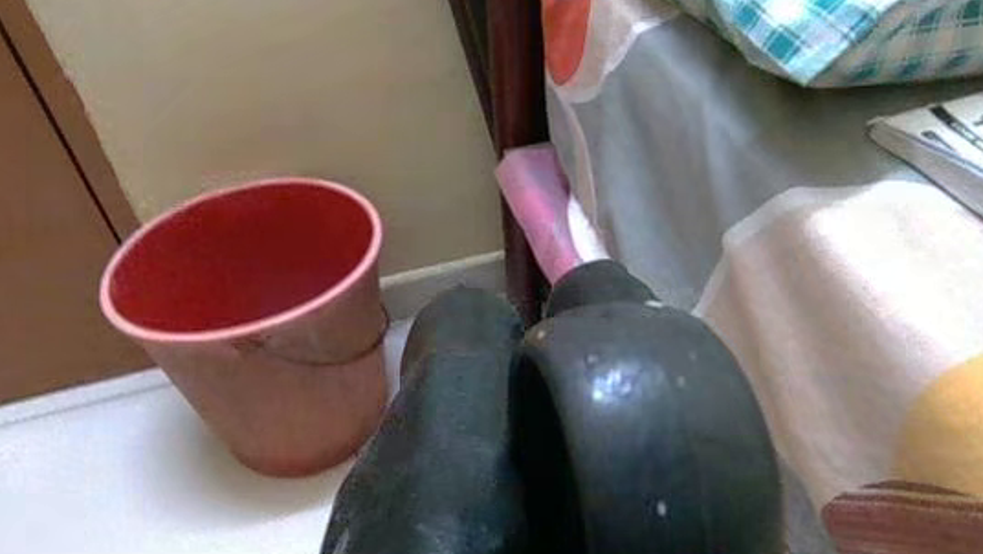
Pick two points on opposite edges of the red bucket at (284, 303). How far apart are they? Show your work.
Actual span ≈ 28.1 cm
Endpoints: (188, 395), (378, 215)
Span in pixels = √((378 − 188)² + (395 − 215)²) = 262 px
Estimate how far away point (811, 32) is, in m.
0.339
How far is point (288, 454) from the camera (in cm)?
87.6
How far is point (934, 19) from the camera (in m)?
0.349
